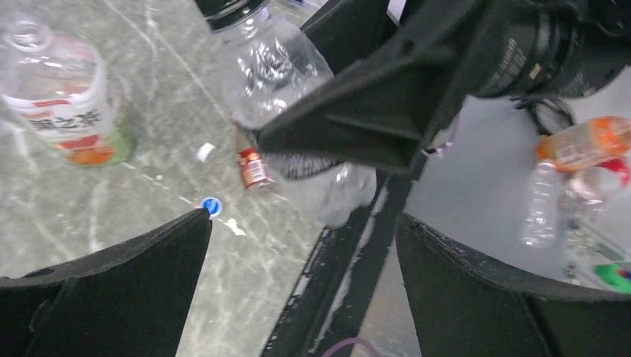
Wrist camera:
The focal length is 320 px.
(1) How far is the spot at (x=437, y=210) from where the picture was taken (centimeters)?
Solution: 61.0
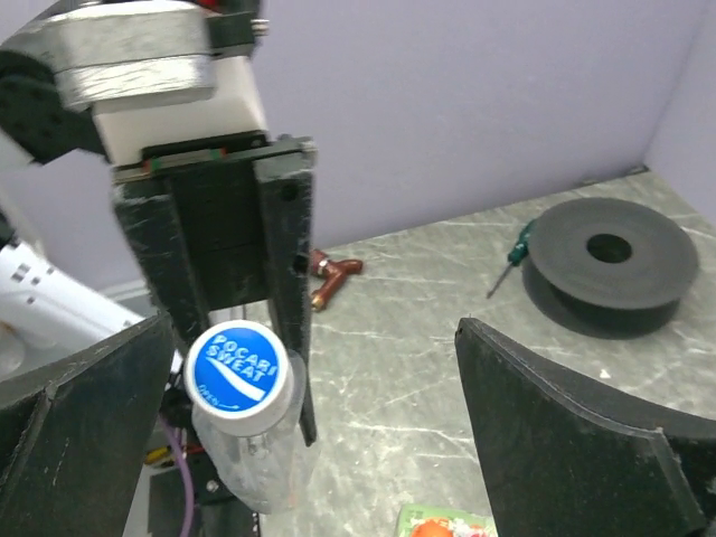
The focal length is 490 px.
(2) How far is the spot at (x=385, y=39) from where the picture was taken (centimeters)?
Solution: 61.0
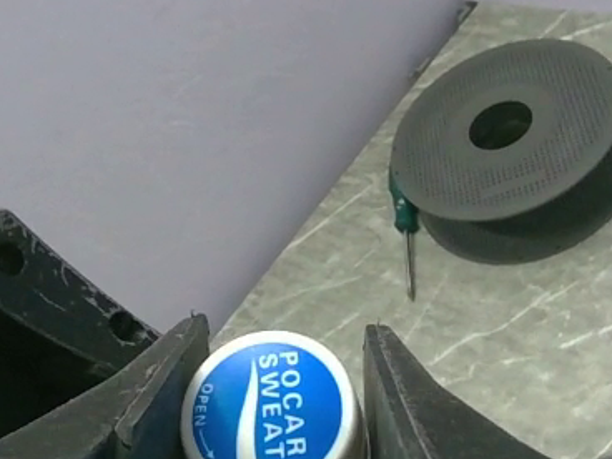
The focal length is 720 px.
(3) How far is the spot at (x=256, y=7) from where the picture was taken (centimeters)?
Solution: 68.5
